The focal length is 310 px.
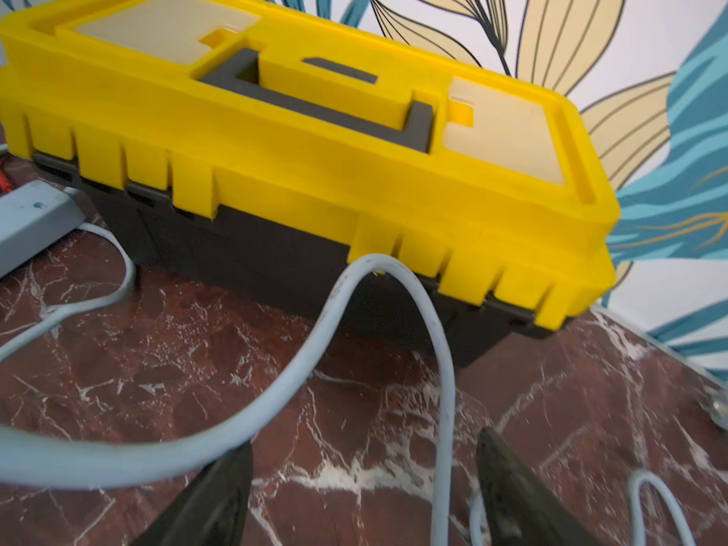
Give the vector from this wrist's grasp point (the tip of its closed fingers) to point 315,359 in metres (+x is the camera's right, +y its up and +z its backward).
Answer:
(-0.018, 0.020, -0.017)

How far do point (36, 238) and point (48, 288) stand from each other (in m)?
0.043

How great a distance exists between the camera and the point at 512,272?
0.159m

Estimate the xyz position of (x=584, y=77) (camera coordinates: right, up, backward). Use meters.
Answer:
(0.211, 0.174, -0.290)

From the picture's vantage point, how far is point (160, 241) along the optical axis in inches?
9.68

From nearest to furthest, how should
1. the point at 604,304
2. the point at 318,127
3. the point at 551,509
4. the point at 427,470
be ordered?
the point at 551,509 < the point at 318,127 < the point at 427,470 < the point at 604,304

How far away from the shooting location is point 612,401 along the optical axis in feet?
0.981

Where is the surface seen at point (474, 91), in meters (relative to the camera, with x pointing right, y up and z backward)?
(0.078, 0.119, -0.213)

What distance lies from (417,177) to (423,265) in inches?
1.69

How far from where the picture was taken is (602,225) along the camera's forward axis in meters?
0.148

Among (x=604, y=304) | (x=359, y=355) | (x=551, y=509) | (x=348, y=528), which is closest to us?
(x=551, y=509)

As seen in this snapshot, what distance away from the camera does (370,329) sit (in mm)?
271

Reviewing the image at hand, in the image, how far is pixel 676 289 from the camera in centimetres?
34.2

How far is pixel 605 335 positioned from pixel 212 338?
0.410 metres

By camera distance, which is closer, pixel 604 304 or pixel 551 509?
pixel 551 509

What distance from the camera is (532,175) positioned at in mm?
163

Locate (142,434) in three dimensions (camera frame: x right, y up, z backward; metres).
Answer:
(-0.156, -0.106, -0.217)

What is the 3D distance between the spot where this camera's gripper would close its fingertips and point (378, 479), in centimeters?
16.2

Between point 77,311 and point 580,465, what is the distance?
0.415 meters

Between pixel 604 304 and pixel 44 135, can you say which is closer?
pixel 44 135

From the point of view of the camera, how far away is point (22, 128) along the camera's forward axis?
162mm

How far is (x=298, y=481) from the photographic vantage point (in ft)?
0.716

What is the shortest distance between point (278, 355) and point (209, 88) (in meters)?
0.191

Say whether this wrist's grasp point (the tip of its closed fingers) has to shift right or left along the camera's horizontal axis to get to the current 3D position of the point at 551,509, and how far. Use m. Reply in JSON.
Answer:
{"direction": "right", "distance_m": 0.039}

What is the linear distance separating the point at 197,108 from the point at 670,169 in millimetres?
401

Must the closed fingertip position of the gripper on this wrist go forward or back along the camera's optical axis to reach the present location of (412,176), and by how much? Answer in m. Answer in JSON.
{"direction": "forward", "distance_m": 0.052}

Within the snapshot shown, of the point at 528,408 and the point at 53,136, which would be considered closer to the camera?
the point at 53,136
